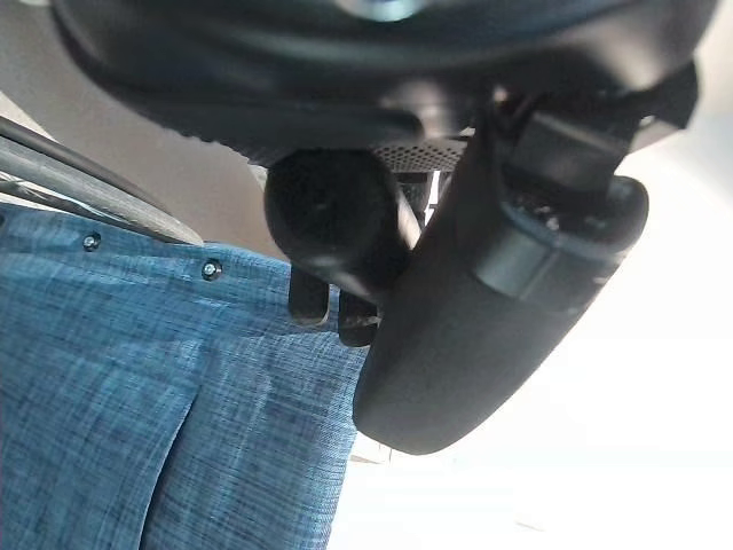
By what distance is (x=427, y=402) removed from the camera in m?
0.075

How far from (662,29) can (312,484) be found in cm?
21.1

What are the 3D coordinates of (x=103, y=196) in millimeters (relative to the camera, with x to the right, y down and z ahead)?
(-185, -60, 229)

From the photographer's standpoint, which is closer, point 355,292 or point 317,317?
point 355,292

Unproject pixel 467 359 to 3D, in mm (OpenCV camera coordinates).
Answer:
(15, 13, 64)

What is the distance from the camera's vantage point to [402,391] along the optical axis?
0.249ft

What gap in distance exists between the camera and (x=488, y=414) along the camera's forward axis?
0.255ft

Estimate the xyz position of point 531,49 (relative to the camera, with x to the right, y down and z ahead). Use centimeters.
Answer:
(1.6, -2.6, 3.9)

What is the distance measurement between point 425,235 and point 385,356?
2.8 cm

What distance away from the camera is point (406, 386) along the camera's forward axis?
0.075 metres

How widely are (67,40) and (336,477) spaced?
7.79 inches

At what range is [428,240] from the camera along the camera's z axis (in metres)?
0.062

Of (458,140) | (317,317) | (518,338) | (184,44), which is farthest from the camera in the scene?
(317,317)

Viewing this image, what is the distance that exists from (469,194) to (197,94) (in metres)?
0.039

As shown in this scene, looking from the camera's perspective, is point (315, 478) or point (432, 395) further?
point (315, 478)

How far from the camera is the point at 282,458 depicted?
189 mm

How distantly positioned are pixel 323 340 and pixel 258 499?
0.089 metres

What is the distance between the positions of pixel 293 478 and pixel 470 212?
18.6 cm

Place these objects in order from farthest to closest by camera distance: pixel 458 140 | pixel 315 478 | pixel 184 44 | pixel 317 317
1. pixel 315 478
2. pixel 317 317
3. pixel 458 140
4. pixel 184 44

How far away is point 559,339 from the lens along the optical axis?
6.1cm

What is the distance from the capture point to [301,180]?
2.71 inches

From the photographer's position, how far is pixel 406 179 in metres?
0.129
